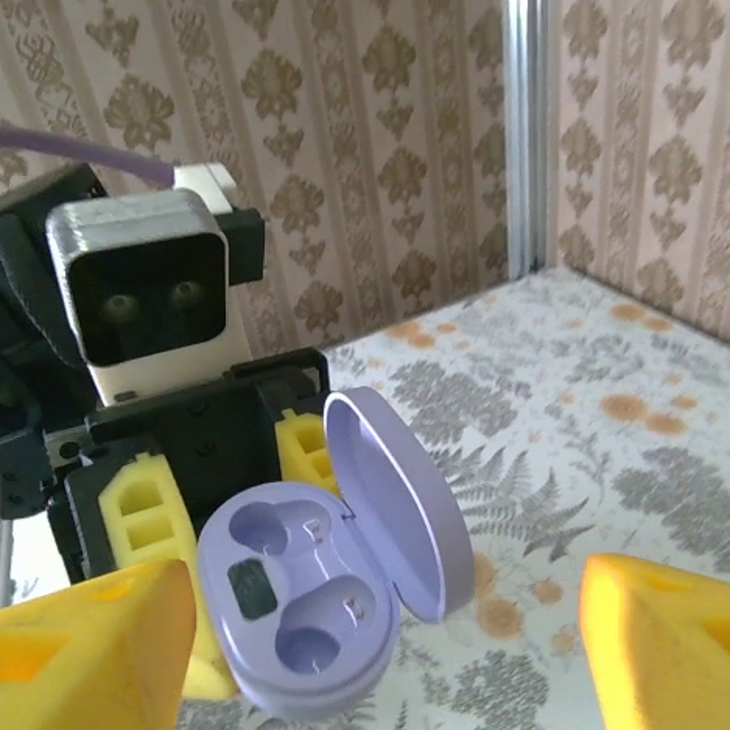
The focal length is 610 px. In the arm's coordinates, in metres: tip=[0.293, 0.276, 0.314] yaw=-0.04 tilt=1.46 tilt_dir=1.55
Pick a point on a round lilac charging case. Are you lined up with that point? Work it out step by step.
Round lilac charging case: pixel (307, 573)
Where the gripper would land if lowered vertically: below the picture
Gap right in the picture ~ -0.022 m
Gap up in the picture ~ 0.033 m
Picture right, in the arm's axes = (cos(yaw), sin(yaw)) = (cos(-0.04), sin(-0.04)) = (0.999, -0.040)
Picture up, in the arm's axes = (-sin(yaw), cos(yaw)) = (0.040, 0.999)
Move = gap right * picture right + gap up * picture up = -0.022 * (0.999, -0.040) + 0.033 * (0.040, 0.999) = (-0.021, 0.034) m
Goal = tip + move = (0.293, 0.276) + (-0.021, 0.034) = (0.272, 0.310) m
Length of the move = sqrt((-0.021)**2 + 0.034**2) = 0.040 m
Lined up (within 0.02 m)? 0.040 >= 0.02, so no
